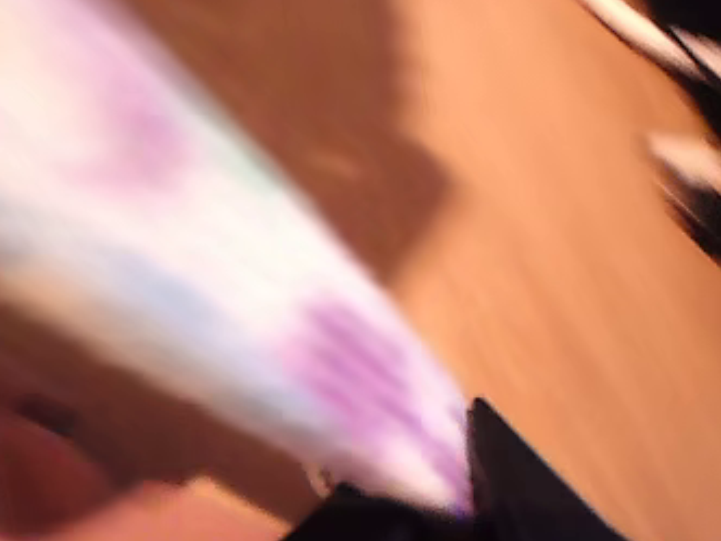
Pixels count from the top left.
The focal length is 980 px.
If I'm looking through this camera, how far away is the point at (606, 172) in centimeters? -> Close to 37.6 centimeters.
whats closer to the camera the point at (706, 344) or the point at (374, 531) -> It's the point at (374, 531).
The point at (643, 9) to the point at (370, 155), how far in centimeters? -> Around 13.8 centimeters.
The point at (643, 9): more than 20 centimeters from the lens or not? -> Yes
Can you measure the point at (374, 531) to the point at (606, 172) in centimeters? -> It's about 30.2 centimeters.
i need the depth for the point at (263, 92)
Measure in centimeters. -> That's 34.4 centimeters.
